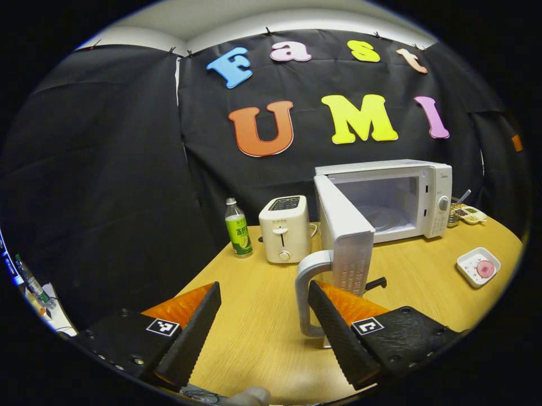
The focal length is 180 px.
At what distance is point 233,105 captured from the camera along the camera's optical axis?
2.459ft

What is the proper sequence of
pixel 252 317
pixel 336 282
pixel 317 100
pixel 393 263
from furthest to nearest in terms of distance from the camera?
pixel 317 100, pixel 393 263, pixel 252 317, pixel 336 282

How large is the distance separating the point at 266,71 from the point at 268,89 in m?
0.140

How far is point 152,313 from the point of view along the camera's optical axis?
7.3 cm

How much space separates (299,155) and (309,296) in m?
0.729

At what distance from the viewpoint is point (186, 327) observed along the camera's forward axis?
0.068 metres

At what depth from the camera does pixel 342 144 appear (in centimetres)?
73.9

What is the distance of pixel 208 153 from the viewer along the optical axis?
789 mm

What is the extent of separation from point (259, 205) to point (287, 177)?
190 mm

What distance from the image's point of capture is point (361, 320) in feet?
0.242

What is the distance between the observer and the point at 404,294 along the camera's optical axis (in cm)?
23.5

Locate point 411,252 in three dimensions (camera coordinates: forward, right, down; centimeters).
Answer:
(35.1, 37.2, 14.7)

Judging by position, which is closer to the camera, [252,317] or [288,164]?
[252,317]

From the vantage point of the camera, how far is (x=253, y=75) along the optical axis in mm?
705

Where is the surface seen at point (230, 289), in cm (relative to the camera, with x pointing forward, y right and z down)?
(38.0, -9.7, 23.6)

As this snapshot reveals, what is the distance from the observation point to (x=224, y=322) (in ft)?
0.885

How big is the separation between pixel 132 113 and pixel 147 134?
15.4 cm

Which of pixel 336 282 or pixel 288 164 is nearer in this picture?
pixel 336 282

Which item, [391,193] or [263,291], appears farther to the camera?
[391,193]

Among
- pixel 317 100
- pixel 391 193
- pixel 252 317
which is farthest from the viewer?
pixel 317 100

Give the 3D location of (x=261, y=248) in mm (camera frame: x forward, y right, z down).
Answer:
(577, -32, 172)

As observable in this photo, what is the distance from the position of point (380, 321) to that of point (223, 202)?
0.852 metres

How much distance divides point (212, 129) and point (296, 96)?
0.444 meters
